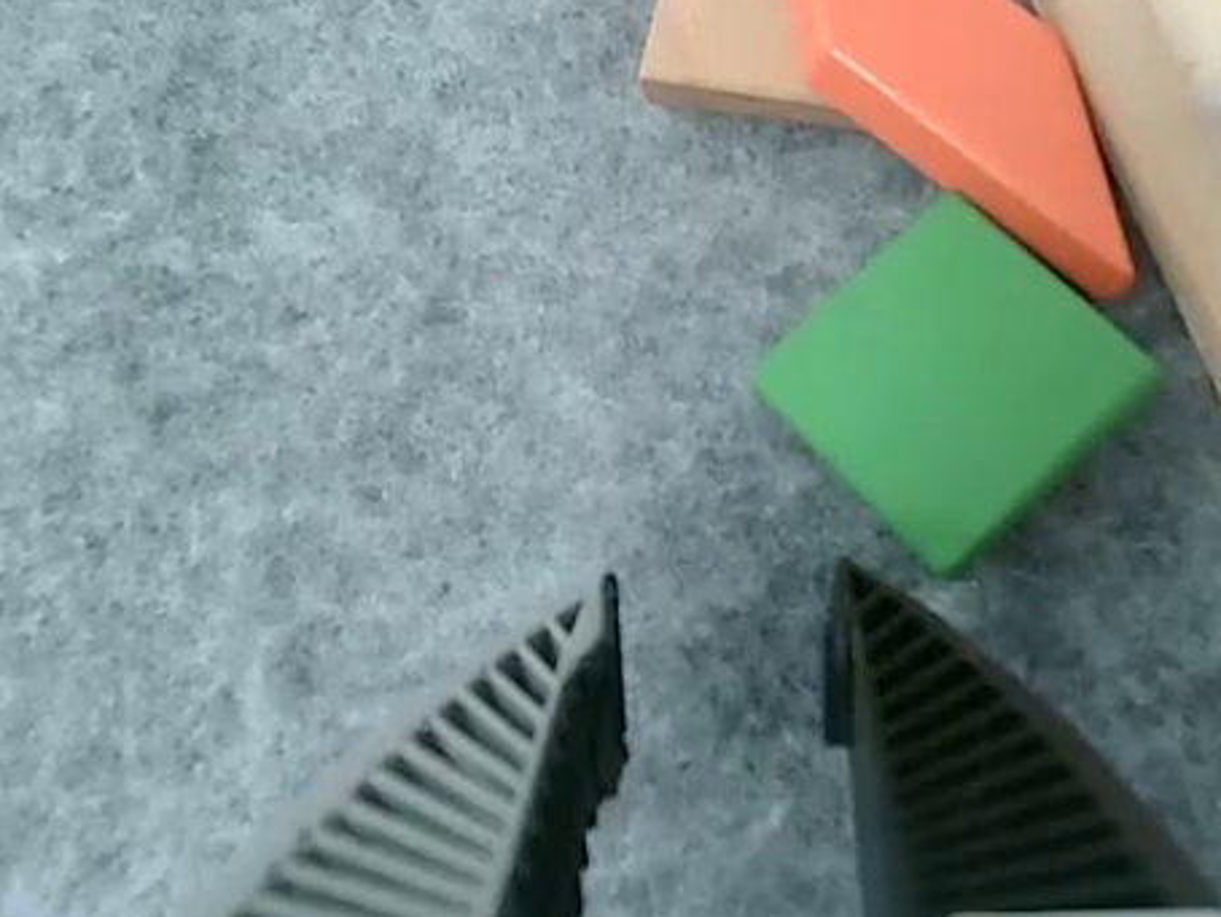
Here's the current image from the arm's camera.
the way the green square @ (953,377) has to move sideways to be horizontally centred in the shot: left.
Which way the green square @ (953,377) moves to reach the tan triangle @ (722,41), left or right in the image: left.
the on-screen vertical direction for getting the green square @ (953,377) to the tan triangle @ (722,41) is up
